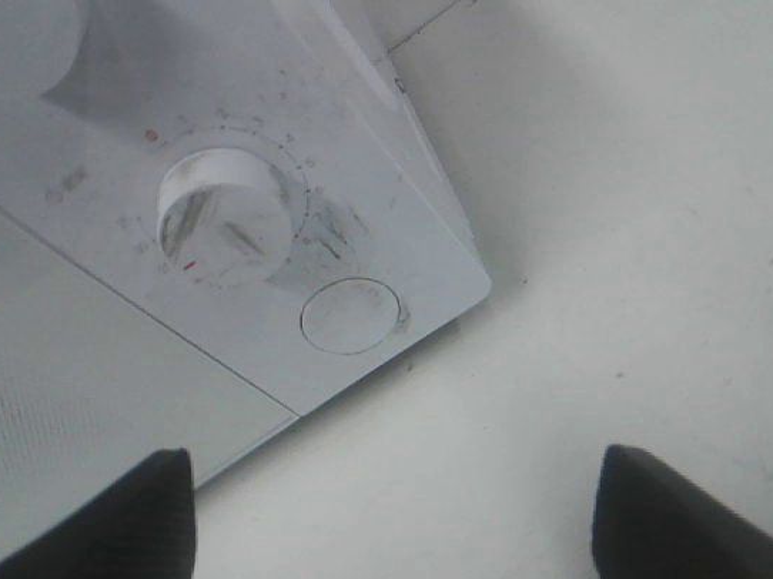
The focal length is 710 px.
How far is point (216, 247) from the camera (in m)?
0.200
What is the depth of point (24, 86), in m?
0.161
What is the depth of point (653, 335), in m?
0.234
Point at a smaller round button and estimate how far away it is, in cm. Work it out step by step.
Location: (350, 317)
Edge pixels: (306, 338), (394, 294)
Span in the image = √((394 - 306)² + (338 - 294)²) = 98 px
Actual span ≈ 3.5 cm
Depth = focal length × actual span / span in the image = 710 × 3.5 / 98 = 25.4 cm
